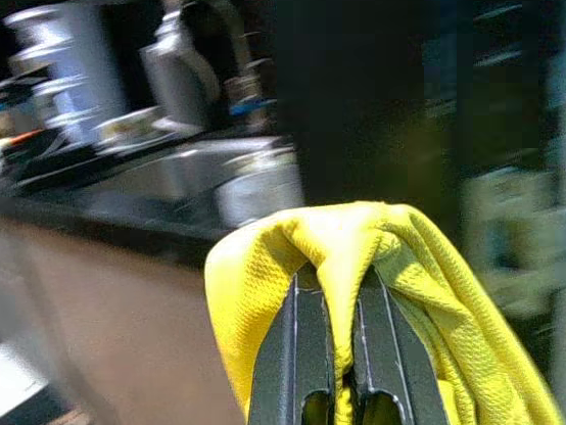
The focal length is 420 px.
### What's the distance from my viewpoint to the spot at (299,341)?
7.6 centimetres.

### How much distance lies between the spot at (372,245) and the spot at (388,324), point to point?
1.9 centimetres.

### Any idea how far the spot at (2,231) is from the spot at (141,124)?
40.7 centimetres.

